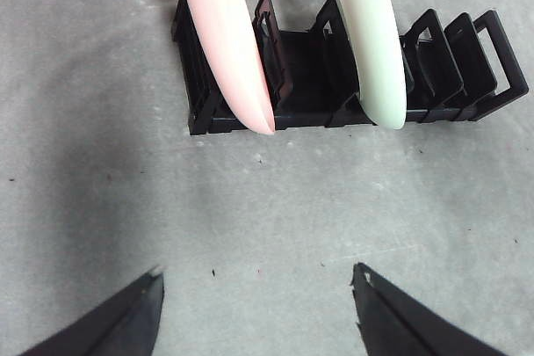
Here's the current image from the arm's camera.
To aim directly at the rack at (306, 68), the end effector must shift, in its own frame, up.
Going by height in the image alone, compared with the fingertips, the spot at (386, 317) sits lower.
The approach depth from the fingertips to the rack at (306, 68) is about 37.0 cm.
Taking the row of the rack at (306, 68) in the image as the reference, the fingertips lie below it.
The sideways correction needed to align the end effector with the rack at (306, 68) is 5.2 cm to the right.
